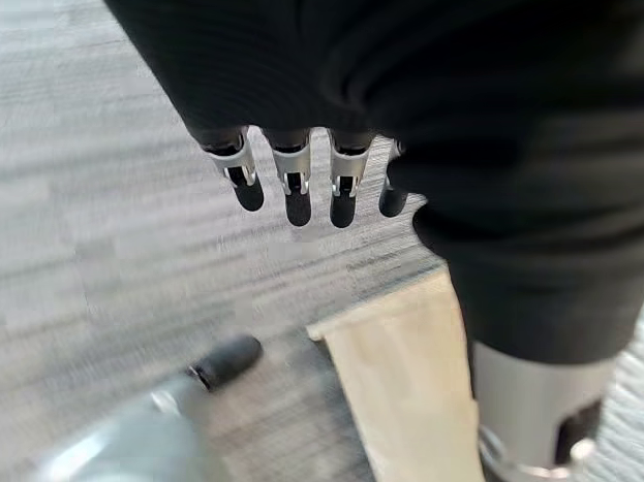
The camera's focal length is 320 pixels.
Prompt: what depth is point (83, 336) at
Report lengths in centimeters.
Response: 49.2

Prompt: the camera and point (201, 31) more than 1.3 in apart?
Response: yes

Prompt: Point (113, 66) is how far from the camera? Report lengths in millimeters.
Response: 623

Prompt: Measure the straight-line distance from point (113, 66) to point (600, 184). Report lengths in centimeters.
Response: 78.5

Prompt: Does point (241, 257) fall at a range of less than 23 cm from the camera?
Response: no

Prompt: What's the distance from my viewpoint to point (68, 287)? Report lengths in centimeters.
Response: 50.6

